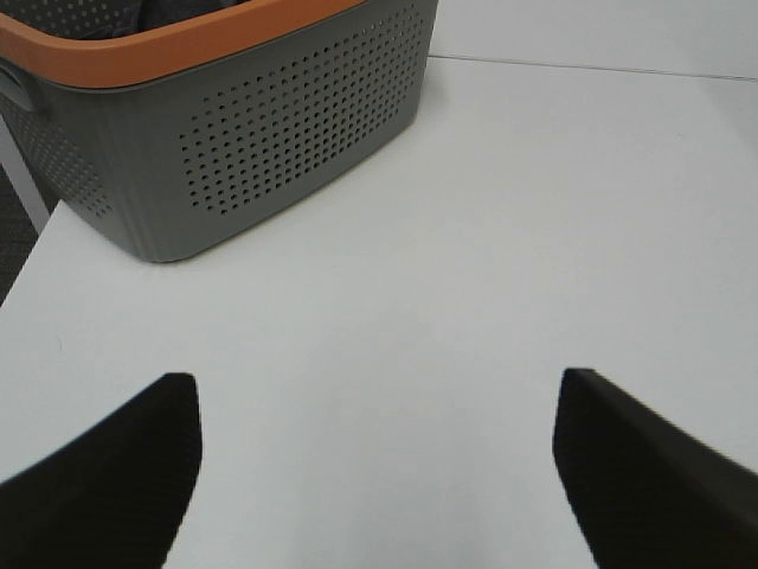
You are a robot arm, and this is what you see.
How close are the fingertips to the orange-rimmed grey basket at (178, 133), distance-wise? [centimeters]
The gap is 30.9cm.
